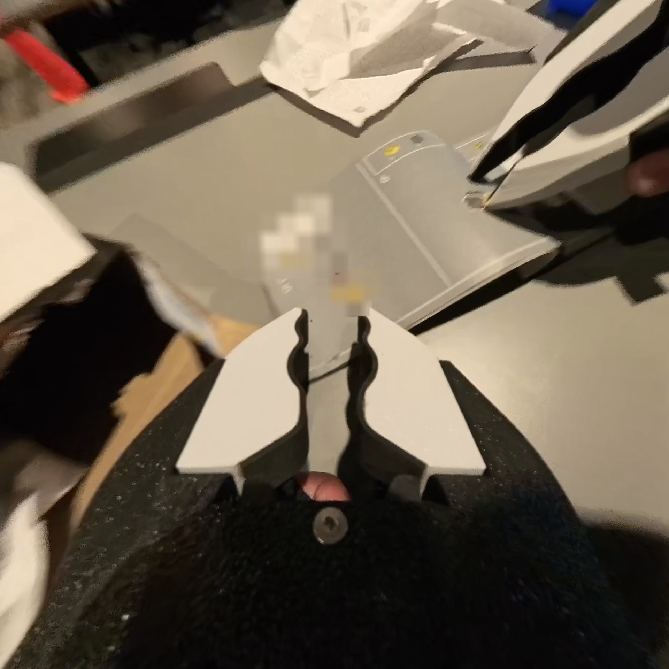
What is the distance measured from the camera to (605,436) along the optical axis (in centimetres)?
13.6

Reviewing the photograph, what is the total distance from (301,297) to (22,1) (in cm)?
171.8

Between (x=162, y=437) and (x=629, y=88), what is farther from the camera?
(x=629, y=88)

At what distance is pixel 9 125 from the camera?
2.214 m

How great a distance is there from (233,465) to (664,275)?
24.4cm

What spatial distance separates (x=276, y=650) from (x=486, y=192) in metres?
0.205

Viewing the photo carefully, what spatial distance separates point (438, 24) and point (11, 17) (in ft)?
4.977

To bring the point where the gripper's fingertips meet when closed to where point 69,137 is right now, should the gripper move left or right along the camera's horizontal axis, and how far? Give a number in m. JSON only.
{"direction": "left", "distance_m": 0.322}

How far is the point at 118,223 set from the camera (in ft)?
0.856

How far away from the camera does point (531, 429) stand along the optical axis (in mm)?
142

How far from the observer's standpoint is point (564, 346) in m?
0.156

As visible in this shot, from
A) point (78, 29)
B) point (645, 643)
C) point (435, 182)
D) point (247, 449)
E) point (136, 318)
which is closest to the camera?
point (247, 449)

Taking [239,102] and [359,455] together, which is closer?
[359,455]

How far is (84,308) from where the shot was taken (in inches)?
8.21

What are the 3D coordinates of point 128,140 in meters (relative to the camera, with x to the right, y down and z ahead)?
(-0.233, -0.219, 0.318)

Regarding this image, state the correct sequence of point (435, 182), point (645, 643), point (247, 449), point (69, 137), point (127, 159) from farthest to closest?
point (69, 137), point (127, 159), point (435, 182), point (645, 643), point (247, 449)

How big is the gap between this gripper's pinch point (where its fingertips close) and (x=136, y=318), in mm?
159

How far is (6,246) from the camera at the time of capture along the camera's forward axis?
13.2 cm

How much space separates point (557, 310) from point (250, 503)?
0.189m

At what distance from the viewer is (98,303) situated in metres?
0.214

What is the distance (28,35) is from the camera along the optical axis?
190.4cm

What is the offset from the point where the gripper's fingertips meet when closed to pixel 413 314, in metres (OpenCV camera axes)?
(0.046, 0.000, 0.017)

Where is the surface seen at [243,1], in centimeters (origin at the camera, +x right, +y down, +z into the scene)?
(-76.2, -277.1, 233.9)

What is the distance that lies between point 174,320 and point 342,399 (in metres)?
0.097

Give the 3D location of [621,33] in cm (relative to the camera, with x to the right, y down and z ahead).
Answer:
(12.6, -13.2, 12.3)

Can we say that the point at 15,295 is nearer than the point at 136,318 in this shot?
Yes

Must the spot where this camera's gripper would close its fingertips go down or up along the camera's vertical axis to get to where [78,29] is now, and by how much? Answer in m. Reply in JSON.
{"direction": "up", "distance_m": 1.122}
